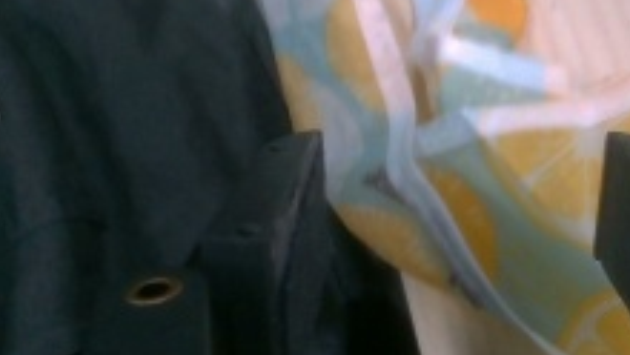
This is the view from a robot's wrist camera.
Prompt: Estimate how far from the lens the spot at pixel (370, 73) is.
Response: 143 millimetres.

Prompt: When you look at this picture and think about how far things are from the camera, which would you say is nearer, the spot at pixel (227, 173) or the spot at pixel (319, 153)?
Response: The spot at pixel (319, 153).

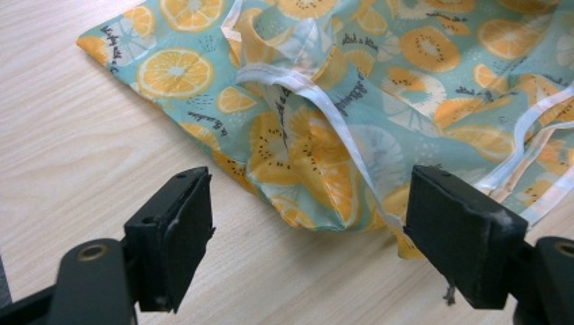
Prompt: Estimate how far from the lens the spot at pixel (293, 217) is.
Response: 154 millimetres.

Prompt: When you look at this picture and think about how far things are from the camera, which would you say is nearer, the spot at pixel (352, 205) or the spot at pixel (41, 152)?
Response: The spot at pixel (352, 205).

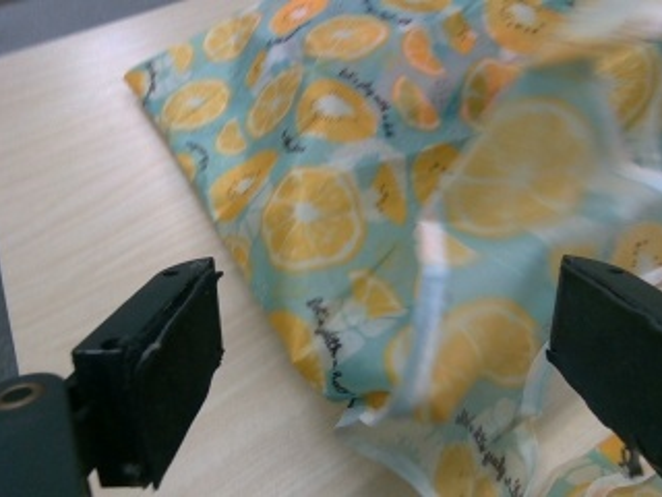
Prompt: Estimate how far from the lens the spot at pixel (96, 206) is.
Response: 276 millimetres.

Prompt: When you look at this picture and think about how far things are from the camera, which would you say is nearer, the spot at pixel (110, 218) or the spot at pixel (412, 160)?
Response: The spot at pixel (412, 160).

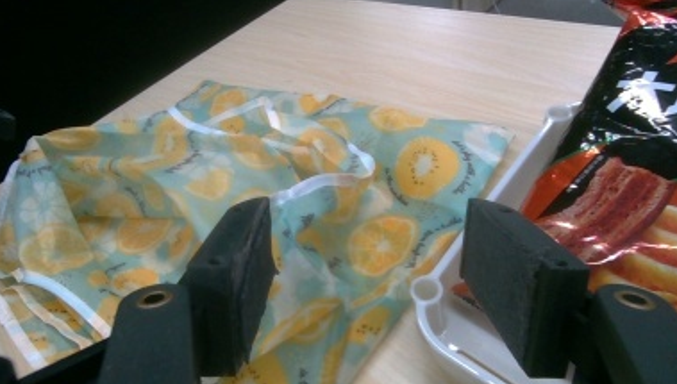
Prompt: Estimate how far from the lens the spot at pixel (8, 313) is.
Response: 271 millimetres.

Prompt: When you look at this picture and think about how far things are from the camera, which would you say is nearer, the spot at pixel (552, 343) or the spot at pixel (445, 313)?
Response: The spot at pixel (552, 343).

